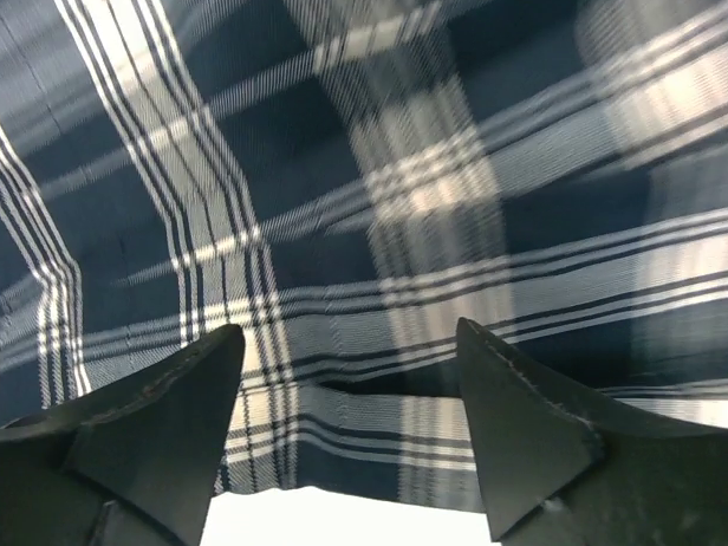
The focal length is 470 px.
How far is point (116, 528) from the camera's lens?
0.243ft

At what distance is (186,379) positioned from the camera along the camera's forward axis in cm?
10.1

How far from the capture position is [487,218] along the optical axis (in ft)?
0.549

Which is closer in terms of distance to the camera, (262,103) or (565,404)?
(565,404)

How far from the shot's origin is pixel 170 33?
0.164 meters

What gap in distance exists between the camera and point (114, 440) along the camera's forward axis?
73 mm

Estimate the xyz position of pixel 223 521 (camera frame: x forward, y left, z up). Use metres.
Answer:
(0.229, 0.069, -0.123)

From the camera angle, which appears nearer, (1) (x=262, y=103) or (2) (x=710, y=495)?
(2) (x=710, y=495)

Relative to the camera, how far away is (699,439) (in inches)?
1.62

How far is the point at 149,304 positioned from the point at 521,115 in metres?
0.168

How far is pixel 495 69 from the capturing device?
6.24 inches

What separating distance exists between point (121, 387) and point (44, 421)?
0.019 metres

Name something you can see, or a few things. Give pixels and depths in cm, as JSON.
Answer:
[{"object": "plaid skirt", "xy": [375, 221], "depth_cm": 17.8}]

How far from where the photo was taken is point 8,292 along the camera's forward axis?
21.3cm

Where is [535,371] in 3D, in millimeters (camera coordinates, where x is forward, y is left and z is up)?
(99, -37, -21)

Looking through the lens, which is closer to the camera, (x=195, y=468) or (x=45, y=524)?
(x=45, y=524)

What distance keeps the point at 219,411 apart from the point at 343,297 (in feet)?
0.253

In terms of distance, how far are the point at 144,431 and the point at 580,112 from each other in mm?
157
